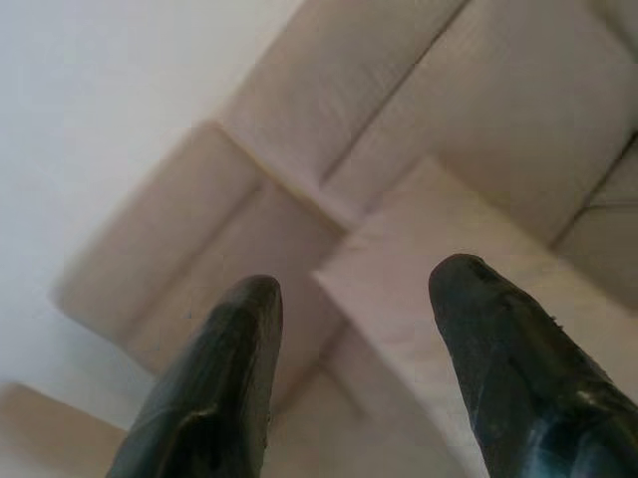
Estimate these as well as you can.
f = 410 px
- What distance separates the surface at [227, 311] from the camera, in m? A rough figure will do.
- 0.07 metres
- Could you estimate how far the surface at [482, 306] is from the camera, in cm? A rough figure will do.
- 8 centimetres
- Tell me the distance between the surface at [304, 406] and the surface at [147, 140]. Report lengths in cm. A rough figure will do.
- 72 centimetres
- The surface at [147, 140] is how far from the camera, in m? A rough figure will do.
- 0.90 metres
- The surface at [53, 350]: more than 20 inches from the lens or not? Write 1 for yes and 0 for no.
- 1
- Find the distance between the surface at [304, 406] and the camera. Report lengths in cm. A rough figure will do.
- 98 centimetres
